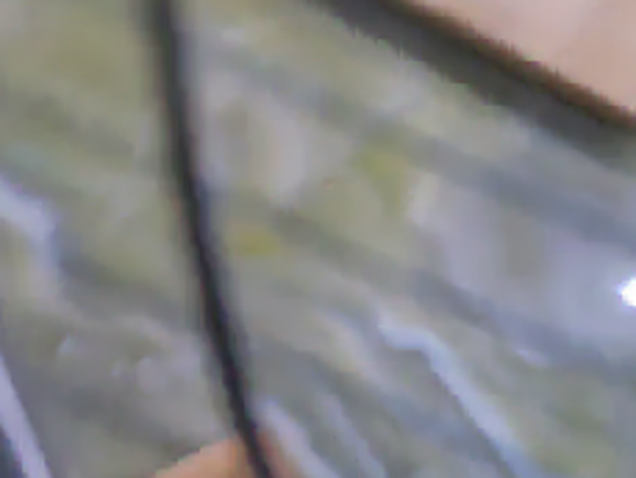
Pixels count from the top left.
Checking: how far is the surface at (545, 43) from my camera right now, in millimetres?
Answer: 391 millimetres
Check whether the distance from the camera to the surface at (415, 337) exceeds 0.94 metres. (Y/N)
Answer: N
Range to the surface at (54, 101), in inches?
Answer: 15.3 inches
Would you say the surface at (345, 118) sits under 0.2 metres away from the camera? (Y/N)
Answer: N
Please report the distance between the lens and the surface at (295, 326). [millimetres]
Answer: 403 millimetres
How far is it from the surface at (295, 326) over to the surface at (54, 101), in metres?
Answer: 0.105 metres
